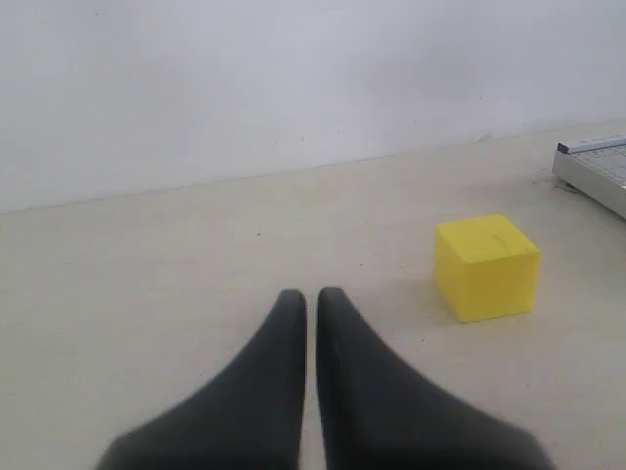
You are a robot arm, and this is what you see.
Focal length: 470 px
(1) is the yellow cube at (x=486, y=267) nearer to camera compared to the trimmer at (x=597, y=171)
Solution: yes
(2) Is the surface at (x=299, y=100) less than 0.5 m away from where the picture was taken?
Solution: no
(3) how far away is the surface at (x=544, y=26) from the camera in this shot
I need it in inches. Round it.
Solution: 25 in
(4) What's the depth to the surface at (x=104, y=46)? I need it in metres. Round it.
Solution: 0.58 m
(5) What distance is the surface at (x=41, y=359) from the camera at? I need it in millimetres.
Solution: 400 mm
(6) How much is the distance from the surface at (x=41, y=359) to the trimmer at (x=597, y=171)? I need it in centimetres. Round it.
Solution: 58 cm
